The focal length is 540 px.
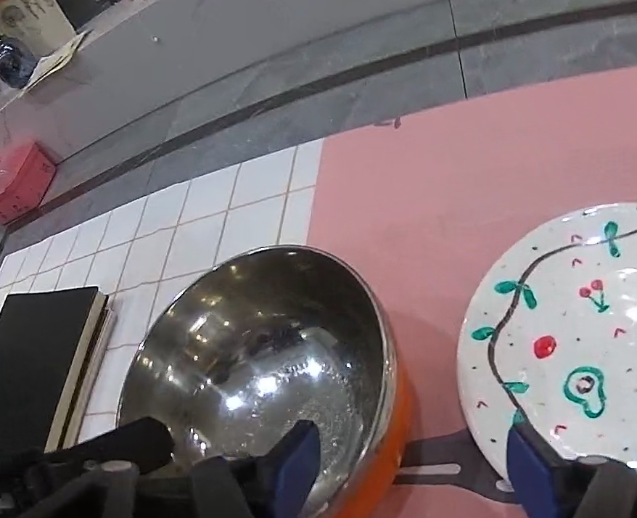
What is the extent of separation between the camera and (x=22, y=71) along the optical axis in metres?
1.470

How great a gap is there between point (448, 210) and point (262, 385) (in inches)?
5.50

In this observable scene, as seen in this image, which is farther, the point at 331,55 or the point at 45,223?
the point at 45,223

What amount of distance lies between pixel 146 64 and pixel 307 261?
4.531 feet

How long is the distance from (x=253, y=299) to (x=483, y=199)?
0.452 ft

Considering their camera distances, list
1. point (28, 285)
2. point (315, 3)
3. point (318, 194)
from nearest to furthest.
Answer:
point (318, 194) < point (28, 285) < point (315, 3)

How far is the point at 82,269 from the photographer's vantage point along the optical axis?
0.437 metres

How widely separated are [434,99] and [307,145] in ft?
2.236

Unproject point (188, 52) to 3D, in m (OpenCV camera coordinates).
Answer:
(-0.357, -0.542, 1.342)

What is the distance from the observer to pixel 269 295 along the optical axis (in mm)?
209

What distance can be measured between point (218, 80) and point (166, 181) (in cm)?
34.8

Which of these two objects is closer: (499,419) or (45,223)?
(499,419)

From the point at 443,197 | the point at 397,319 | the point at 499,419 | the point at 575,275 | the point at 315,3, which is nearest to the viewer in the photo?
the point at 499,419

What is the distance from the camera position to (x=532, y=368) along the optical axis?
0.209 metres

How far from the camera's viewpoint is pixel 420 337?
9.83 inches

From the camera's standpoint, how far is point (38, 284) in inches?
18.58

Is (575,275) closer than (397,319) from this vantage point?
Yes

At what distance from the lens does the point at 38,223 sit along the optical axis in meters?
1.541

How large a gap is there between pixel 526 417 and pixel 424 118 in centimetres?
20.5

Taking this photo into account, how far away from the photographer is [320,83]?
1.180 metres

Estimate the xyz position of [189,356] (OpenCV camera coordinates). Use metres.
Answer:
(-0.052, 0.038, 0.213)

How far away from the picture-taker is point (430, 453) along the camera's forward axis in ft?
0.706

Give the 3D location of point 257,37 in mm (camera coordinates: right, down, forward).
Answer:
(-170, -557, 1295)
